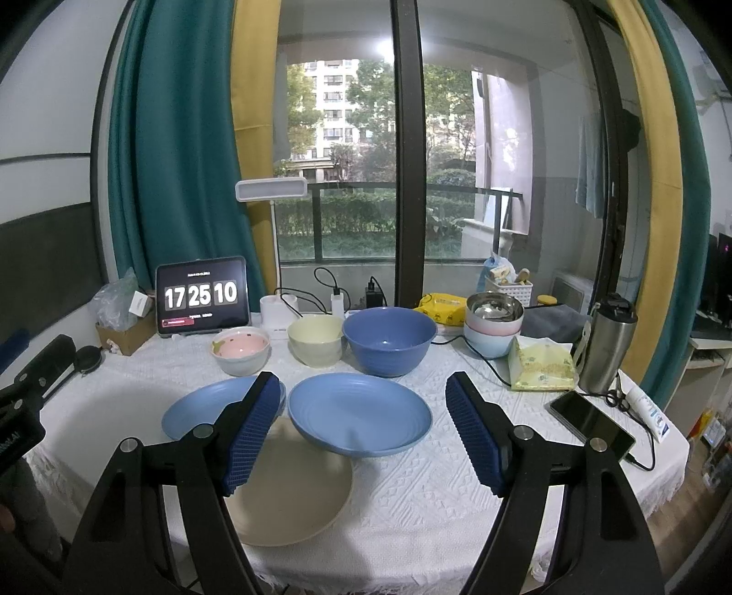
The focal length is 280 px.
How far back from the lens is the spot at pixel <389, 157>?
Its depth is about 714 millimeters.
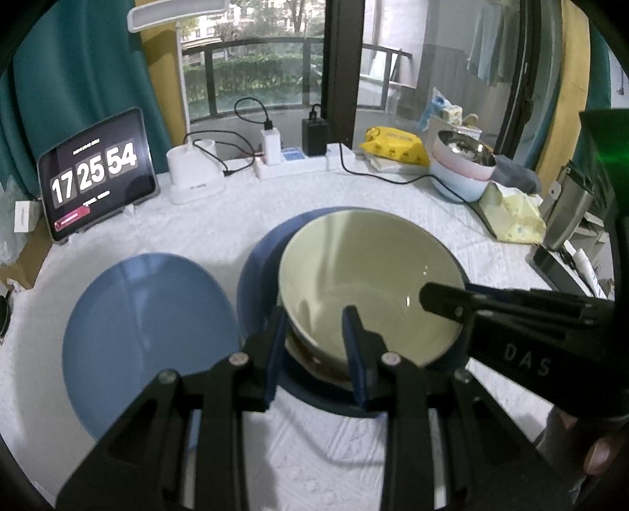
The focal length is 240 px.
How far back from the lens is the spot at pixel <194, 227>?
Its depth is about 310 millimeters.
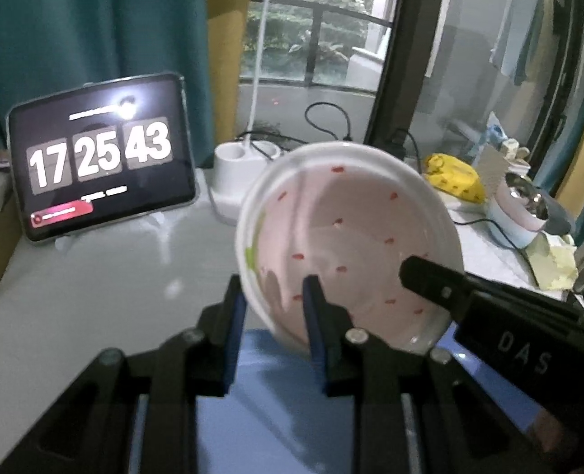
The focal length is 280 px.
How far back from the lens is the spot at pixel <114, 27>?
Its depth is about 223 millimeters.
